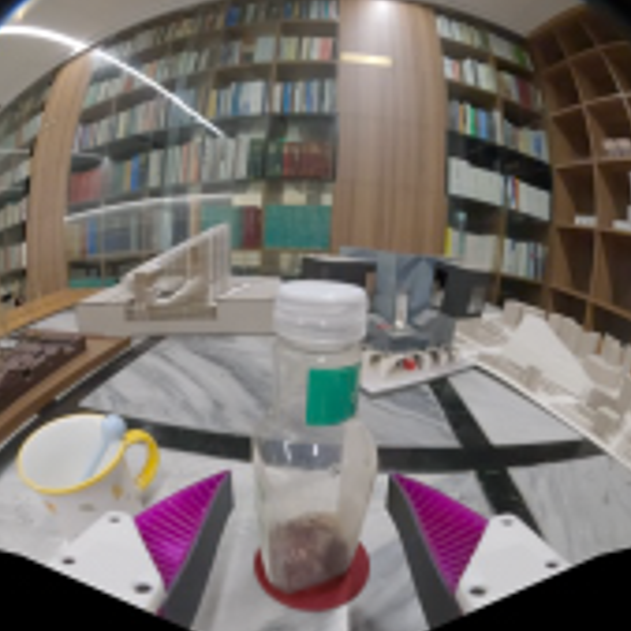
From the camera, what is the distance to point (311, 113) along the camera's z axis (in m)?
1.904

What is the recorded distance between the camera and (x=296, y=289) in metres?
0.134

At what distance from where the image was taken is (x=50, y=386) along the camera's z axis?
1.269 ft

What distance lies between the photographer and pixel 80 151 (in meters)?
1.953

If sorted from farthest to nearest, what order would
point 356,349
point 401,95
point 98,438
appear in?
point 401,95, point 98,438, point 356,349

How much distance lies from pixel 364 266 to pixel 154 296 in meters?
0.488

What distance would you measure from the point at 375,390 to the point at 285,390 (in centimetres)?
36.9

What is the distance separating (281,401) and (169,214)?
2347 millimetres

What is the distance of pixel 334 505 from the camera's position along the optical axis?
0.136m

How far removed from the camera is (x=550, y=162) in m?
1.840

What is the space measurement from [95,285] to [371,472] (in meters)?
2.825

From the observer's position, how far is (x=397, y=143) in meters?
1.912

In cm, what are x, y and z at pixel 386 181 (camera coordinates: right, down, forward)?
(46.0, -89.0, 197.9)

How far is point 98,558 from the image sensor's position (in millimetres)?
58

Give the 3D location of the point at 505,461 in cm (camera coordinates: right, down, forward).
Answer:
(23.6, 17.0, 32.0)

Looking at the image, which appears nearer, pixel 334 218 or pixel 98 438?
pixel 98 438

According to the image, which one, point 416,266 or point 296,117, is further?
point 296,117

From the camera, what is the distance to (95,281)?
7.374ft

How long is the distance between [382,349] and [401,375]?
0.196 ft

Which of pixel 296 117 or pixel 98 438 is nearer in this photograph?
pixel 98 438

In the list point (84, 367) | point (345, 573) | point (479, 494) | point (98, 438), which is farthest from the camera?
point (84, 367)

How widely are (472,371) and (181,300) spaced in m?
0.647

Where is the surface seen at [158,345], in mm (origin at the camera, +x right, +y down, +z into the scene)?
(-337, 57, 644)
